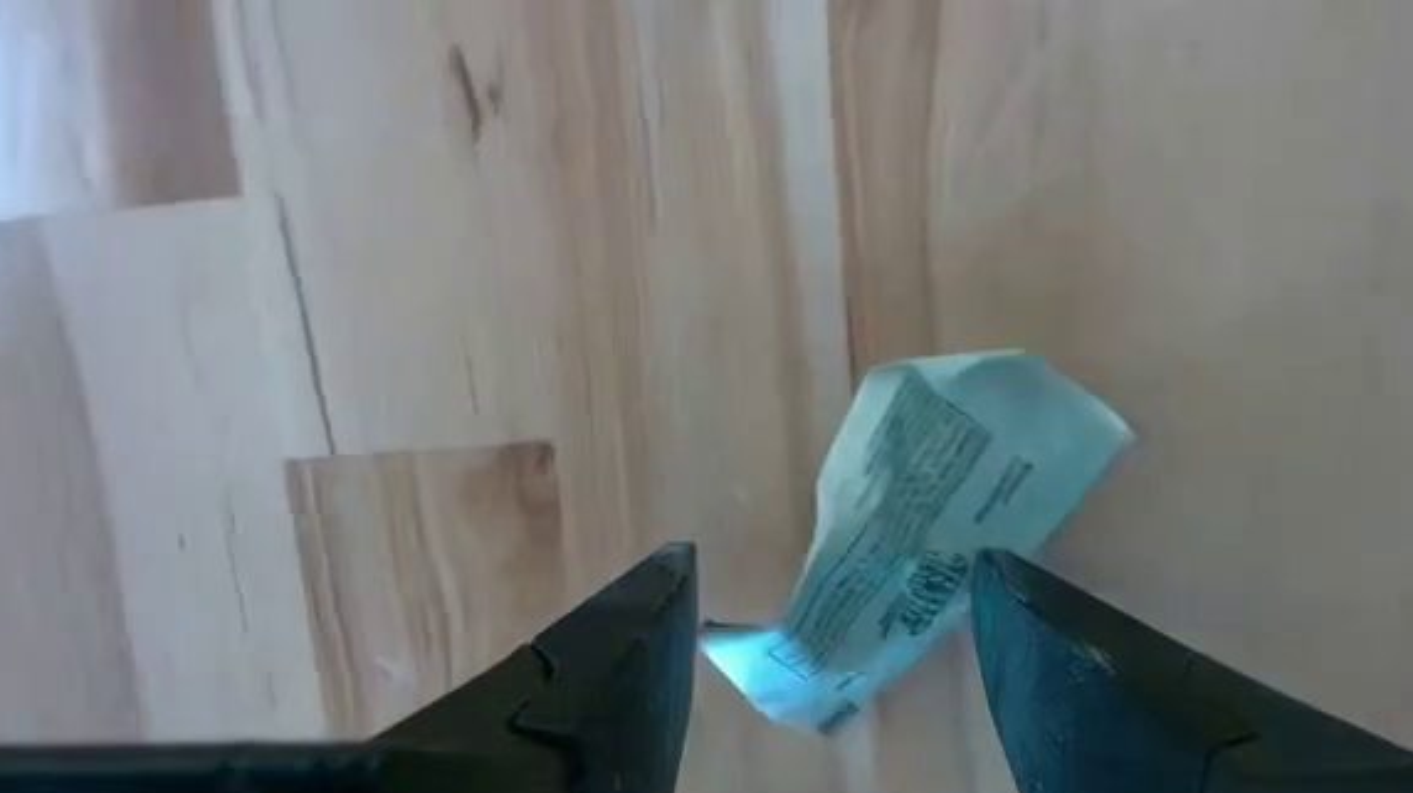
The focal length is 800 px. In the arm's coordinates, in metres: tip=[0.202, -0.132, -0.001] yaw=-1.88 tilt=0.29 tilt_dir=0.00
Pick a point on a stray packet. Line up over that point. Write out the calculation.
Stray packet: pixel (979, 443)
Going straight down, the gripper lands at: (847, 588)
Offset right in the picture ≈ 0.019 m
Offset up in the picture ≈ 0.021 m
Picture right, in the arm's axes = (cos(yaw), sin(yaw)) = (cos(-1.88), sin(-1.88)) = (-0.304, -0.953)
Picture up, in the arm's axes = (-sin(yaw), cos(yaw)) = (0.953, -0.304)
Move = offset right × picture right + offset up × picture up = 0.019 × (-0.304, -0.953) + 0.021 × (0.953, -0.304) = (0.014, -0.024) m
New position = tip + move = (0.202, -0.132) + (0.014, -0.024) = (0.216, -0.156) m
Length of the move = √(0.014² + (-0.024)²) = 0.028 m
Lined up before the move (within 0.02 m)? 0.028 ≥ 0.02, so no
